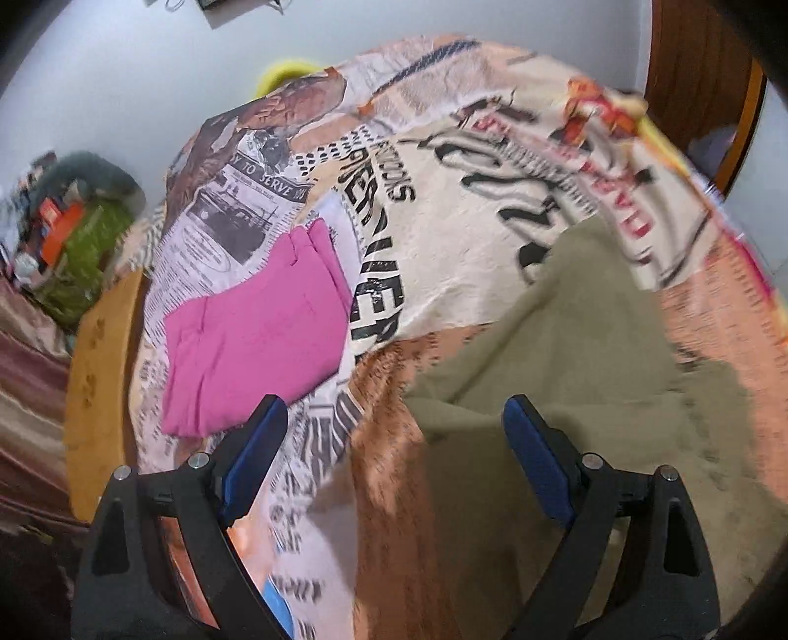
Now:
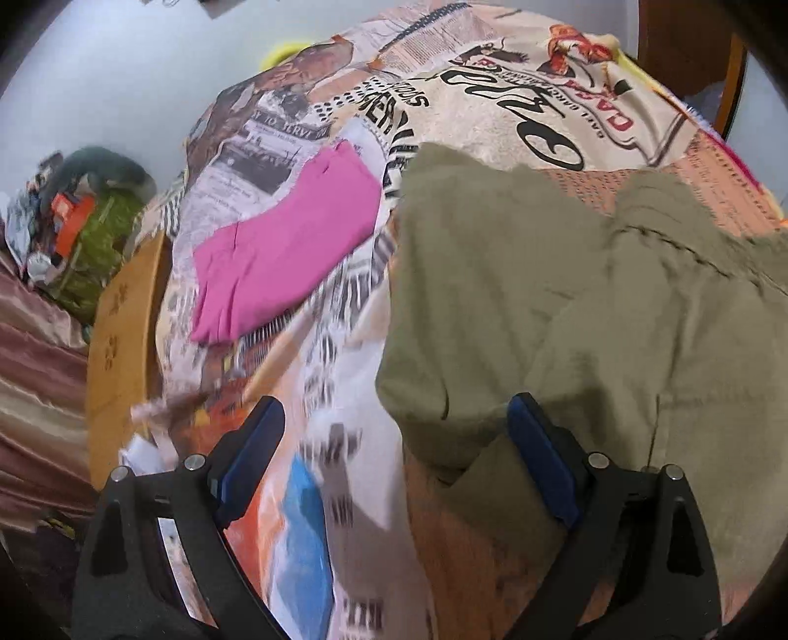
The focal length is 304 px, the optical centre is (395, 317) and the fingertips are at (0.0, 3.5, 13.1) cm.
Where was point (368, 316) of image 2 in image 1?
[331, 484]
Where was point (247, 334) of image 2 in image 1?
[215, 432]
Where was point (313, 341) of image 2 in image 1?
[277, 471]
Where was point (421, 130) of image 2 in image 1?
[402, 236]
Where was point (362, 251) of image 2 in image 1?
[325, 392]
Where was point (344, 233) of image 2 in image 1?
[309, 356]
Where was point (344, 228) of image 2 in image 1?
[309, 346]
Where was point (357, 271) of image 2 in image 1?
[319, 413]
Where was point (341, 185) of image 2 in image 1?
[308, 287]
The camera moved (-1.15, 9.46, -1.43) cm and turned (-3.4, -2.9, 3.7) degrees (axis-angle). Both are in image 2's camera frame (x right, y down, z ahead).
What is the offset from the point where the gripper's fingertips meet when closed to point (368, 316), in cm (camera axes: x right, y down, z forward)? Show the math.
Same point in image 1: (331, 484)
Lens distortion: too large to triangulate
Depth: about 19.3 cm
Right of the camera = (x - centre x) * depth / focal length = (368 - 395) * 19.3 / 304 = -1.7 cm
Down from the camera = (y - centre y) * depth / focal length = (316 - 317) * 19.3 / 304 = -0.1 cm
Offset = (right, down, depth) - fingertips = (-1.7, -0.1, 19.3) - (0.0, 3.5, 13.1) = (-1.7, -3.6, 6.2) cm
Would closing now pinch that exact spot? no
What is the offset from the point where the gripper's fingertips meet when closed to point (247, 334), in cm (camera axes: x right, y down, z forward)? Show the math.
Same point in image 1: (215, 432)
Lens distortion: too large to triangulate
Depth: about 28.3 cm
Right of the camera: about -15.0 cm
Down from the camera: about 1.7 cm
Offset = (right, down, depth) - fingertips = (-15.0, 1.7, 28.3) - (0.0, 3.5, 13.1) = (-15.0, -1.8, 15.2) cm
Would closing now pinch that exact spot? no
